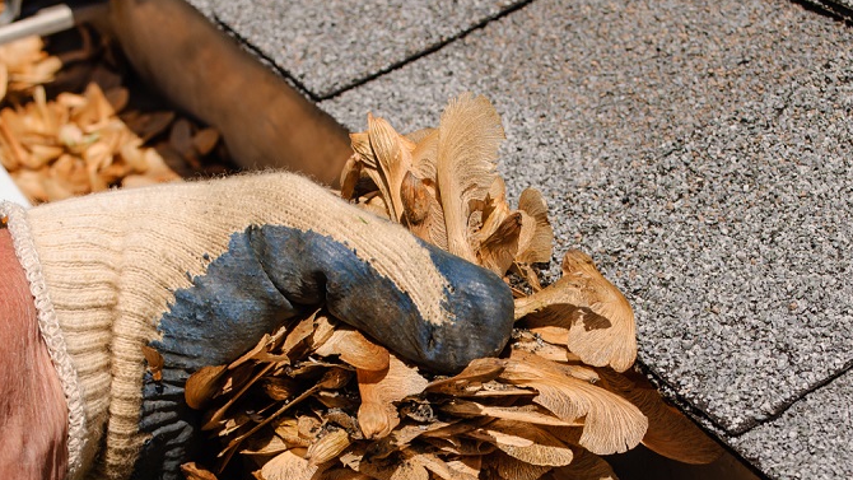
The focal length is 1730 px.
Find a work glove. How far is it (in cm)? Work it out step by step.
Location: (222, 303)
Opposite edges: (42, 330), (497, 276)
Size in the image = √((497 − 42)² + (330 − 276)²) = 458 px
Real size ≈ 15.5 cm
Depth = focal length × real size ÷ size in the image = 1730 × 15.5 ÷ 458 = 58.5 cm
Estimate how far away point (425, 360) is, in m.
0.565
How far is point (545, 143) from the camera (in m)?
0.644
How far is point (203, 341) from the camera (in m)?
0.587
